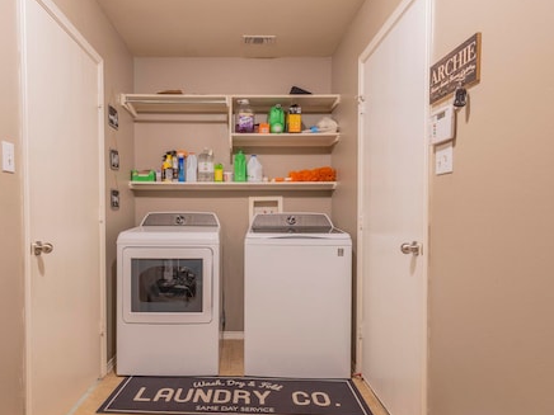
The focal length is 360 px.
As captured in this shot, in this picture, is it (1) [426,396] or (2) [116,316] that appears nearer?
(1) [426,396]

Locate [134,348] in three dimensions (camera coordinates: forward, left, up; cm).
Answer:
(226, 96, -94)

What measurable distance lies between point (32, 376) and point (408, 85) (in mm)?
2136

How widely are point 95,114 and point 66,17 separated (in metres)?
0.58

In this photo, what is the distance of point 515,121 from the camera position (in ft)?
3.59

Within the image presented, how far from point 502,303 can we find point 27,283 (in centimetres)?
173

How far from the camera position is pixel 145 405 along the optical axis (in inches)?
76.3

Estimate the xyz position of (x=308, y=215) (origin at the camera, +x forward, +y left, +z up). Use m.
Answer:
(2.89, -0.23, -0.06)

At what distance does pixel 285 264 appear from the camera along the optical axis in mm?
2352

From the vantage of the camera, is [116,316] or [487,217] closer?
[487,217]

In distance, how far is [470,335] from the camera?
1.27 meters

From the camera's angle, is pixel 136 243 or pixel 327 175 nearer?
pixel 136 243

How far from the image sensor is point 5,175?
1287 millimetres

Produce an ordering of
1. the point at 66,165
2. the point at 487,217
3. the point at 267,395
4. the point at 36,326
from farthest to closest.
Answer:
the point at 267,395
the point at 66,165
the point at 36,326
the point at 487,217

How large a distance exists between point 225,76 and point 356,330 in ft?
7.51

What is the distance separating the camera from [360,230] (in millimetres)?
2446

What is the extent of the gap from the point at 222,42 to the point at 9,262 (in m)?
2.25

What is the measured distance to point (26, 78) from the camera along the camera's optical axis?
1431 millimetres

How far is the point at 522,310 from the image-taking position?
1.04 meters

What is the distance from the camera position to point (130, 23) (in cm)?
250

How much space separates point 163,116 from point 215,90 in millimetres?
499

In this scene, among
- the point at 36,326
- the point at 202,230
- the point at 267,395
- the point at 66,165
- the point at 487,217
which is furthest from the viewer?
the point at 202,230

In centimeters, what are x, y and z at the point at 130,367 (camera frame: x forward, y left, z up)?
(226, 99, -107)
